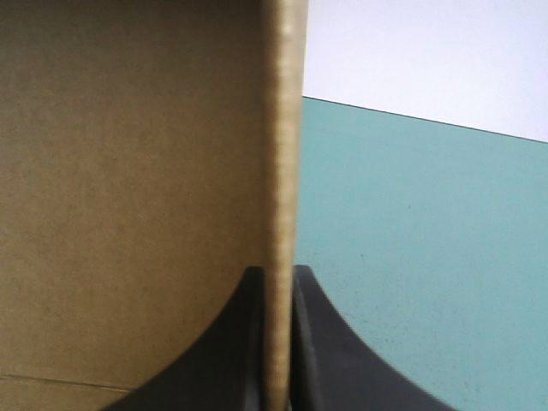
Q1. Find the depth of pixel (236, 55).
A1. Pixel (236, 55) sits about 16.6 centimetres away.

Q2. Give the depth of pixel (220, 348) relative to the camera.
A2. The depth is 7.8 centimetres.

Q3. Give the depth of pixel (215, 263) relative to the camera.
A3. 18.1 centimetres.

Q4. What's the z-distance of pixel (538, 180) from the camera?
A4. About 52.8 centimetres from the camera.

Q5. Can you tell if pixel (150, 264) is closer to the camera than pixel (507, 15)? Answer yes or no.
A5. Yes.

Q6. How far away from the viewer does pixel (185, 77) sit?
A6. It's 17.0 centimetres away.

